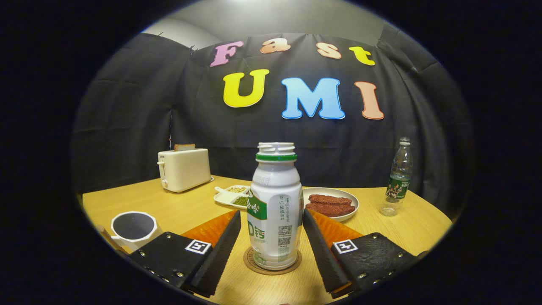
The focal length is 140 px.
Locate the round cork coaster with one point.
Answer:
(272, 272)

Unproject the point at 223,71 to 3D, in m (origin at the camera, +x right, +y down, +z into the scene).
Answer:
(-0.343, -0.672, 0.724)

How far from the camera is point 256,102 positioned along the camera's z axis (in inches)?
27.95

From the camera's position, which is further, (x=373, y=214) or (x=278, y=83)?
(x=278, y=83)

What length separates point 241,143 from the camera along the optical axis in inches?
29.92

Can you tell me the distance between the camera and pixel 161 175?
0.396m

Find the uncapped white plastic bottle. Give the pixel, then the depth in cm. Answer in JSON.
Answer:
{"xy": [275, 207], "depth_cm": 10.6}

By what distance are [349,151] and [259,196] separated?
66.6 centimetres

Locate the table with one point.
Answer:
(398, 228)

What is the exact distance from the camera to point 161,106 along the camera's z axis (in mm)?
704

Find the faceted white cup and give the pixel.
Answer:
[134, 228]

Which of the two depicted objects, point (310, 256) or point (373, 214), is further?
point (373, 214)

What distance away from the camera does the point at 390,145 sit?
0.572 metres

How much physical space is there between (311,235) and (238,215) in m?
0.074

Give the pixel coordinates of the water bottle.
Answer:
(398, 177)

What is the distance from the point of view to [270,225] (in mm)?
106

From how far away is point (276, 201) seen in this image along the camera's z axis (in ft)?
0.348

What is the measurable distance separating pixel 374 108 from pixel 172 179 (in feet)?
3.314

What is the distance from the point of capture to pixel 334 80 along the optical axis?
59.5cm

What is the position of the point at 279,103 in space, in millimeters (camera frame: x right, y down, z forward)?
(31, -330, 684)

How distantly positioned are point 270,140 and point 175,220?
1.971 ft

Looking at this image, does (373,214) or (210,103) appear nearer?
(373,214)
